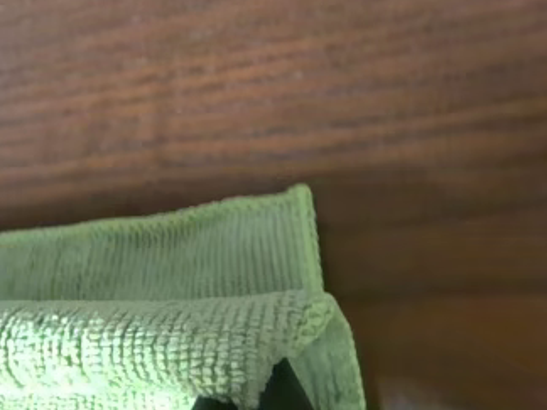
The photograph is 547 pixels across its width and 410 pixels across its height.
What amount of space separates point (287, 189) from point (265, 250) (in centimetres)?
1.6

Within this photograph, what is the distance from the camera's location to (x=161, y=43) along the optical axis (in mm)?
153

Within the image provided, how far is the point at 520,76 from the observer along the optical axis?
0.401 ft

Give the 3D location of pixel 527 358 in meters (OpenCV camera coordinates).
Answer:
(0.052, 0.031, 0.115)

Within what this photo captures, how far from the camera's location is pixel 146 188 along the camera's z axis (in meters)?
0.149

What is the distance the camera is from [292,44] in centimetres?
14.0

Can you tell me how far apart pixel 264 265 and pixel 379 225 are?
0.029 m

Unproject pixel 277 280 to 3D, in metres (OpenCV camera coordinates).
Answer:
(0.001, 0.018, 0.130)

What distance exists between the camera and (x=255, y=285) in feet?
0.432

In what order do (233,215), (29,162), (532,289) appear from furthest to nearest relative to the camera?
(29,162)
(233,215)
(532,289)

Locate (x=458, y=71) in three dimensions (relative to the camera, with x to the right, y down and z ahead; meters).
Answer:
(0.042, -0.030, 0.127)

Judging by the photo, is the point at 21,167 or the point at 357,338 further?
the point at 21,167

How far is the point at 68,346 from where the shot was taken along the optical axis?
0.116 meters

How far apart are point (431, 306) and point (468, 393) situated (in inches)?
0.76

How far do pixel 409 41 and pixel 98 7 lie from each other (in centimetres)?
9.3

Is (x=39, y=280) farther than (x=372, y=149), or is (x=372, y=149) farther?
(x=39, y=280)

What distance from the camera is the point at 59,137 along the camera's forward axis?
161mm

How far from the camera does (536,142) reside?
11.9 cm

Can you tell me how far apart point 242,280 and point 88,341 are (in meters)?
0.039

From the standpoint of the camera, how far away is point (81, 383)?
0.380ft

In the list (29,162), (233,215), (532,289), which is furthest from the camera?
(29,162)

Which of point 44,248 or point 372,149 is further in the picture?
point 44,248

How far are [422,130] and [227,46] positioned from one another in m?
0.057
